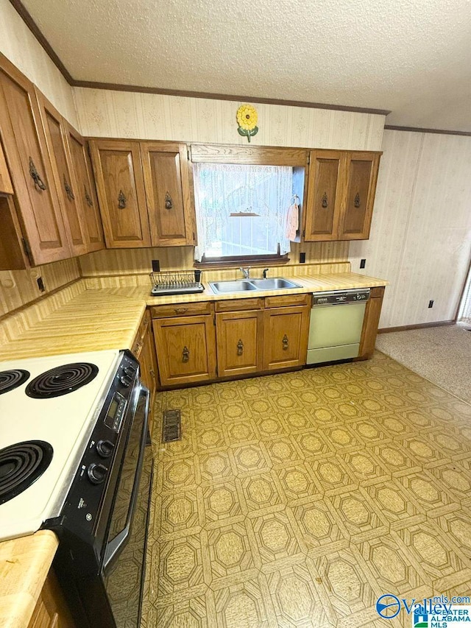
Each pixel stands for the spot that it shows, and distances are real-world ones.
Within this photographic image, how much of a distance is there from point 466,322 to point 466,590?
3.99 m

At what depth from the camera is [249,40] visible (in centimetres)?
161

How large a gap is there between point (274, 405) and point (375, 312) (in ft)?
4.80

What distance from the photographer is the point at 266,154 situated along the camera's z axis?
2416 millimetres

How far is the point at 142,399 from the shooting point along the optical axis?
1285 millimetres

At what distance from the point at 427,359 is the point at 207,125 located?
3.35 meters

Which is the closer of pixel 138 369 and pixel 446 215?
pixel 138 369

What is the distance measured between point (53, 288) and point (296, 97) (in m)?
2.57

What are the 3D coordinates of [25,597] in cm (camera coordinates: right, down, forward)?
(-36, 48, 46)

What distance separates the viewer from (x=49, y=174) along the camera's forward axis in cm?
136

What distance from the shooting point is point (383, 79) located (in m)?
2.04

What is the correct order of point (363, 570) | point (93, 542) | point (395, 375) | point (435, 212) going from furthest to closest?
point (435, 212)
point (395, 375)
point (363, 570)
point (93, 542)

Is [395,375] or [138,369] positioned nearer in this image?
[138,369]

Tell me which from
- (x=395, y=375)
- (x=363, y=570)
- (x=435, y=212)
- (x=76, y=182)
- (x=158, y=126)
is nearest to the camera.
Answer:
(x=363, y=570)

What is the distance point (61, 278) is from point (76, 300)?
0.20m

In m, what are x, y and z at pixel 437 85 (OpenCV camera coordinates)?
(1.61, -1.82, 2.12)

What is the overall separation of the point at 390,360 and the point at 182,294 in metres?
2.43

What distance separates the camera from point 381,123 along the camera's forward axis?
106 inches

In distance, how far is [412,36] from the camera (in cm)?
158

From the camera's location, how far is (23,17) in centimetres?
138

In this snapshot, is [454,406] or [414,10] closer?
[414,10]

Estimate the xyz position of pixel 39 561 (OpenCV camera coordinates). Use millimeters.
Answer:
(-374, 471, 508)

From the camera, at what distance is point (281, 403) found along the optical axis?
2346mm
